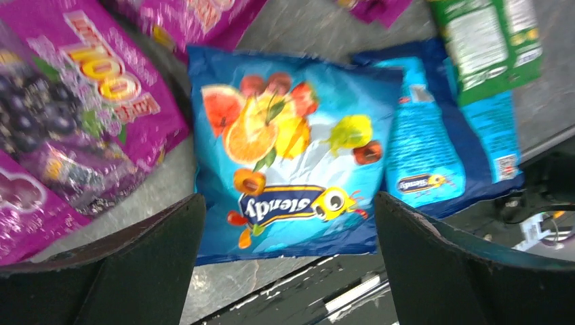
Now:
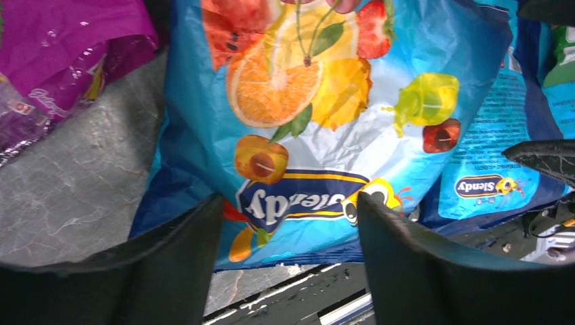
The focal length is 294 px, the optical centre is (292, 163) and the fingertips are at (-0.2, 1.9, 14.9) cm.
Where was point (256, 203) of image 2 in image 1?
[250, 207]
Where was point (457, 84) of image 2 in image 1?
[369, 119]
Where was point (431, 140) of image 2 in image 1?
[361, 156]
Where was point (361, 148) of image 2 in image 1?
[312, 168]
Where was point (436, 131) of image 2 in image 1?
[363, 150]
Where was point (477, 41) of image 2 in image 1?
[375, 92]
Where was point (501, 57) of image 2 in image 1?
[398, 97]
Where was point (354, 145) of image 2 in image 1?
[307, 167]
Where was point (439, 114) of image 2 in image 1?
[362, 139]
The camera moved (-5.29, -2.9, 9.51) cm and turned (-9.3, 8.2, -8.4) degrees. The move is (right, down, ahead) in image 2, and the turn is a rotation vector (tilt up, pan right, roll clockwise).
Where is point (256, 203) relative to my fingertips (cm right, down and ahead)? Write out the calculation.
In image 1: (250, 207)
Lens distortion: small
Corrected for the turn = (250, 207) rotated by (9.3, -8.2, 8.4) degrees = (204, 150)
Parallax in y = 150 - 203 = -53 px
Pixels from centre = 150 - 163 = -13 px
Depth = (focal length * move down - pixels from centre * move ahead) / parallax = (294 * (-2.9) - (-13) * 9.51) / (-53) = (-852.6 - (-123.63)) / (-53) = -728.97 / (-53) = 13.8 cm
Right of the camera = (x - centre x) * depth / focal length = (256 - 292) * 13.8 / 294 = -1.7 cm
Down from the camera = (y - centre y) * depth / focal length = (203 - 163) * 13.8 / 294 = 1.9 cm
Offset = (right, down, depth) - fingertips = (-1.7, 1.9, 13.8) - (-0.2, 1.9, 14.9) = (-1.5, 0.0, -1.1) cm
Would the fingertips close on that exact spot? yes
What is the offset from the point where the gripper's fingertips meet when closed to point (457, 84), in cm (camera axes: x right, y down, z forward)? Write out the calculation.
In image 1: (369, 119)
Lens distortion: small
Corrected for the turn = (369, 119) rotated by (9.3, -8.2, 8.4) degrees = (336, 80)
Parallax in x = 336 - 457 = -121 px
Pixels from centre = 336 - 292 = 44 px
Depth = (focal length * move right - pixels from centre * move ahead) / parallax = (294 * (-5.29) - 44 * 9.51) / (-121) = (-1555.26 - 418.44) / (-121) = -1973.7 / (-121) = 16.3 cm
Right of the camera = (x - centre x) * depth / focal length = (457 - 292) * 16.3 / 294 = 9.1 cm
Down from the camera = (y - centre y) * depth / focal length = (84 - 163) * 16.3 / 294 = -4.4 cm
Offset = (right, down, depth) - fingertips = (9.1, -4.4, 16.3) - (-0.2, 1.9, 14.9) = (9.3, -6.3, 1.4) cm
Would the fingertips close on that exact spot? no
